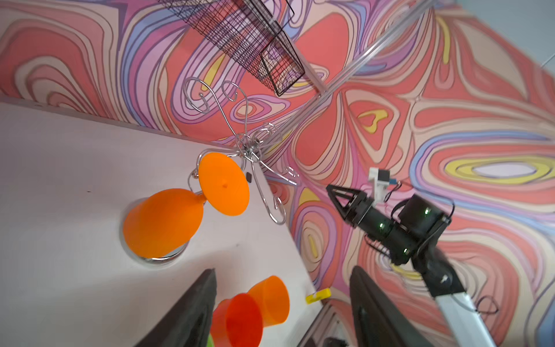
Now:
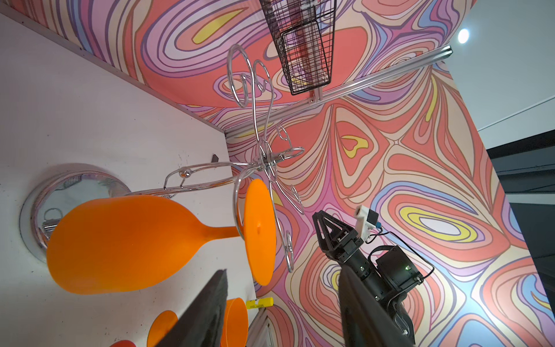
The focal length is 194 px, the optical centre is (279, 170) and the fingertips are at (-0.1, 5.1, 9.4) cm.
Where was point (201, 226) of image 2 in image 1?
[194, 196]
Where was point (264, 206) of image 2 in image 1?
[229, 167]
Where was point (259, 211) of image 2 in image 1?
[222, 171]
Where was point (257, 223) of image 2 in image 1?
[222, 180]
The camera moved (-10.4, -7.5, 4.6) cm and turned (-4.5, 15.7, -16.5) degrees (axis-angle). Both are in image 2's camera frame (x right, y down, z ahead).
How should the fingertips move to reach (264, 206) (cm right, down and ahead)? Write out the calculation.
Match in image 1: (229, 167)
Lens distortion: small
Corrected for the turn = (229, 167) rotated by (4.5, -15.7, 16.5) degrees = (172, 126)
Shift in x = 172 - 264 = -92 px
Pixels from centre = 172 - 279 = -107 px
Depth = (focal length × move right - pixels from centre × move ahead) / shift = (194 × (-10.4) - (-107) × 4.6) / (-92) = (-2017.6 - (-492.2)) / (-92) = -1525.4 / (-92) = 16.6 cm
Right of the camera ≈ -1.3 cm
Down from the camera ≈ 2.9 cm
From the fingertips = (right, down, depth) - fingertips = (-1.3, 2.9, 16.6) - (-0.1, 5.1, 9.4) = (-1.2, -2.2, 7.2) cm
Between the fingers? no
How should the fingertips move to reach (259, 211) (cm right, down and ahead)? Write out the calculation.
Match in image 1: (222, 171)
Lens distortion: small
Corrected for the turn = (222, 171) rotated by (4.5, -15.7, 16.5) degrees = (162, 128)
Shift in x = 162 - 259 = -97 px
Pixels from centre = 162 - 279 = -117 px
Depth = (focal length × move right - pixels from centre × move ahead) / shift = (194 × (-10.4) - (-117) × 4.6) / (-97) = (-2017.6 - (-538.2)) / (-97) = -1479.4 / (-97) = 15.3 cm
Right of the camera ≈ -1.6 cm
Down from the camera ≈ 3.0 cm
From the fingertips = (right, down, depth) - fingertips = (-1.6, 3.0, 15.3) - (-0.1, 5.1, 9.4) = (-1.5, -2.1, 5.9) cm
Between the fingers? no
